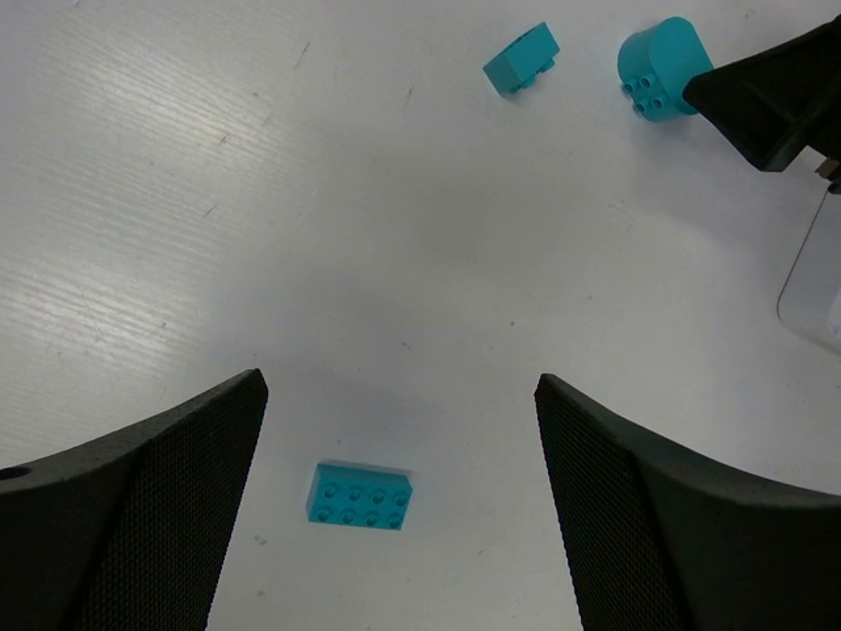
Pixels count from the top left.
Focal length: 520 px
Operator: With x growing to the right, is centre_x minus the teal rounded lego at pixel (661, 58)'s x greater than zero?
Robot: no
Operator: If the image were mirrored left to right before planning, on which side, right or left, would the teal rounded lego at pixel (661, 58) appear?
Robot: left
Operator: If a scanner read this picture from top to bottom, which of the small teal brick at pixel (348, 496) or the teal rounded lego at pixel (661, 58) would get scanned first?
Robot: the teal rounded lego
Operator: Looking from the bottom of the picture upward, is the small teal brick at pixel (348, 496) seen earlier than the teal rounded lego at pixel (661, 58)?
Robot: yes
